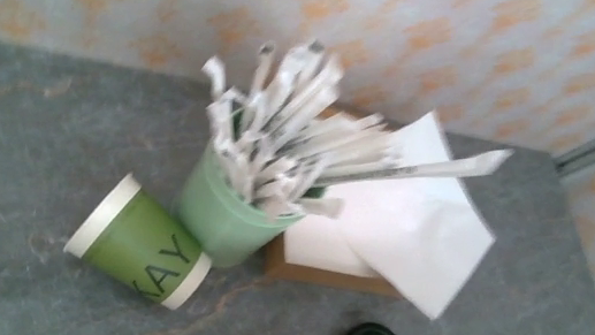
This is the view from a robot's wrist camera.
(1) If the arm reached for the image centre instead of the dark green paper cup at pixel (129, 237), which way would it need to shift to reach the dark green paper cup, right or left?
Solution: left
(2) Which way must the camera pan, left or right, for the dark green paper cup to arrive at the middle of the frame?
Solution: left
